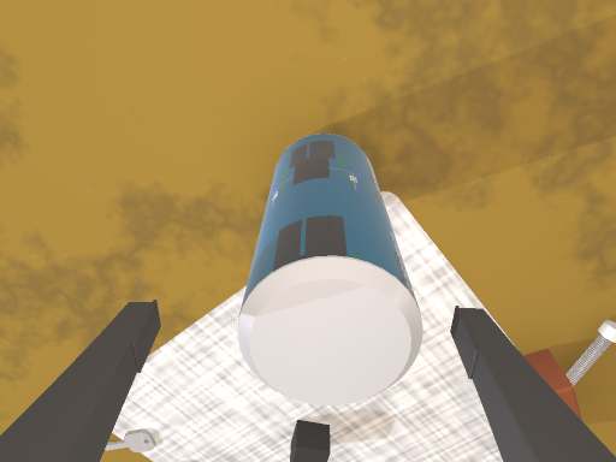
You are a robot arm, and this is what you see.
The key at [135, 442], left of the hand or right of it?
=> Left.
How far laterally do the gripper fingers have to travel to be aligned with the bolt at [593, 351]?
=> Right: 17.8 centimeters.
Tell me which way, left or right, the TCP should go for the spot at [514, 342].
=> Right.
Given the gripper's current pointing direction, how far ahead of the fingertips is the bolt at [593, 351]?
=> 11.1 centimeters.
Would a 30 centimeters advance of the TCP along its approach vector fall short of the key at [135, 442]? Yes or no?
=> No.
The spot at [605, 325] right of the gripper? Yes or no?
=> Yes.
